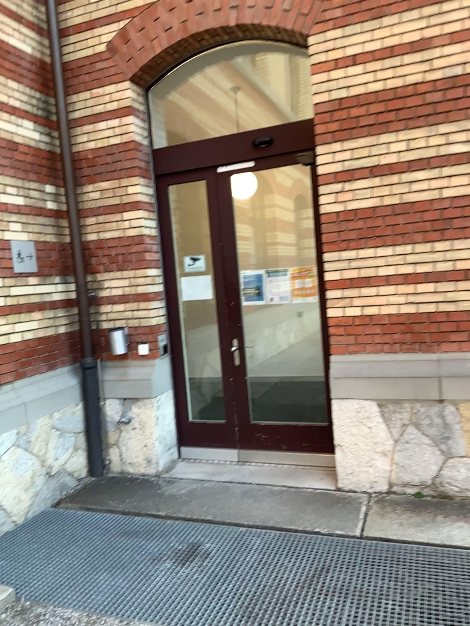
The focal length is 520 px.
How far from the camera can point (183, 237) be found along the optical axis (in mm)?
4684

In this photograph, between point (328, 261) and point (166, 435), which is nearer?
point (328, 261)

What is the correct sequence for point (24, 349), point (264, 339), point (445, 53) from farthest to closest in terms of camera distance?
point (264, 339), point (24, 349), point (445, 53)

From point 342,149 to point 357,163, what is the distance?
154mm

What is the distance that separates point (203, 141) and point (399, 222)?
1875mm

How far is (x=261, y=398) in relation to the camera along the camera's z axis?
14.7 ft

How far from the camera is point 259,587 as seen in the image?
9.14 ft

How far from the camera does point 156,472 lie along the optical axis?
4.46 m

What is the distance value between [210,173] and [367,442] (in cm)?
251

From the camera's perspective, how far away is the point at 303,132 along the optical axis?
410 cm

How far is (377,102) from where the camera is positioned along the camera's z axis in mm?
3645

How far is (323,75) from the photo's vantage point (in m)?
3.76

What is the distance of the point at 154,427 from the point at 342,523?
6.16 ft

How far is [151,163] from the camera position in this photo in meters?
4.55

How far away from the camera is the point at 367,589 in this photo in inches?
108

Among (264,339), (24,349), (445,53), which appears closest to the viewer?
(445,53)

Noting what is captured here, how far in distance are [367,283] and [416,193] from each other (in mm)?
708

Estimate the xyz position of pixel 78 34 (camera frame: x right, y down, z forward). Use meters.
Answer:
(-1.33, -2.33, 4.44)

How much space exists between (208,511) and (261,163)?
8.93ft

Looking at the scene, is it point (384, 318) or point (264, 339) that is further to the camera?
point (264, 339)

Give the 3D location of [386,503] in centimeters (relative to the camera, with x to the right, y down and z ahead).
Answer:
(105, 135, 356)

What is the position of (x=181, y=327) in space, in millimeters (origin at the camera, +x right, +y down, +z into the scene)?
(-485, 198, 4770)

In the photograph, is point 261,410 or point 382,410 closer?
point 382,410
